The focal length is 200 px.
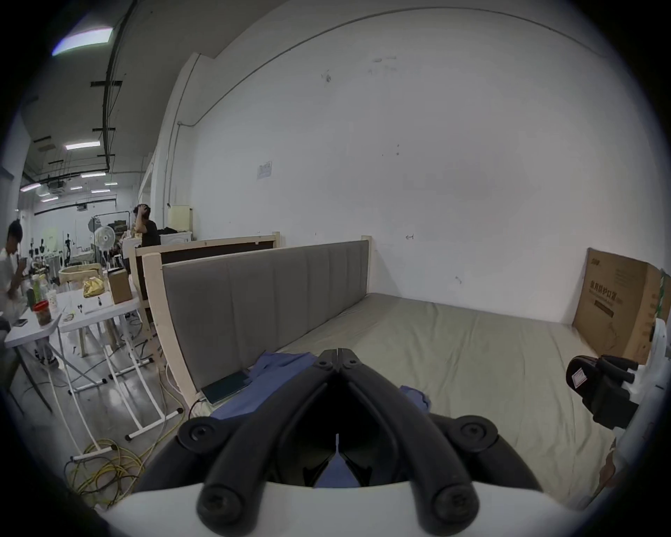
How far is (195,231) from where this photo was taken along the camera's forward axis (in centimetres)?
289.2

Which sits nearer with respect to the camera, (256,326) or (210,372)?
(210,372)

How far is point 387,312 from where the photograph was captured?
1003mm

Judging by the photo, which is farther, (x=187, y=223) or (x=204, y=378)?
(x=187, y=223)

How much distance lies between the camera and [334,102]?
1.231 m

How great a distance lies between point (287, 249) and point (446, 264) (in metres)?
0.921

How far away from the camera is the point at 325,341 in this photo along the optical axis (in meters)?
0.730

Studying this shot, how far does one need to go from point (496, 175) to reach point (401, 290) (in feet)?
3.071

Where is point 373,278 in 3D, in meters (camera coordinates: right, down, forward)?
(0.254, 0.059, 1.339)

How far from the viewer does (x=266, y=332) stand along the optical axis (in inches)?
23.69

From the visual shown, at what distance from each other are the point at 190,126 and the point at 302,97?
3362mm

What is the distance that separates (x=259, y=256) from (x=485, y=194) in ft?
3.891

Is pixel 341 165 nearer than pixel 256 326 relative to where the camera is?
No

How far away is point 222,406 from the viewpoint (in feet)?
1.114

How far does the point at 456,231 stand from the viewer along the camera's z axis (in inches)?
39.68

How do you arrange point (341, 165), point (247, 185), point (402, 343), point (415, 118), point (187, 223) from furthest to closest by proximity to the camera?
point (187, 223), point (247, 185), point (341, 165), point (415, 118), point (402, 343)

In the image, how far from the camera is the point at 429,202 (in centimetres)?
106.1

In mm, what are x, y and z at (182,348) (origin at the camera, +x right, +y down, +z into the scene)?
(-368, 191, 361)

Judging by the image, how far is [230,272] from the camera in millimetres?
476

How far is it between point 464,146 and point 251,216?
1.970 metres

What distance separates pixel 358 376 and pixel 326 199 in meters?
1.464

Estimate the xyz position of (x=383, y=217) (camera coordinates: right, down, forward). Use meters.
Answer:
(0.305, -0.332, 1.230)

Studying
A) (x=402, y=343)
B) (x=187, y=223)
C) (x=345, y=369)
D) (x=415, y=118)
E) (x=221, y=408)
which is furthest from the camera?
(x=187, y=223)
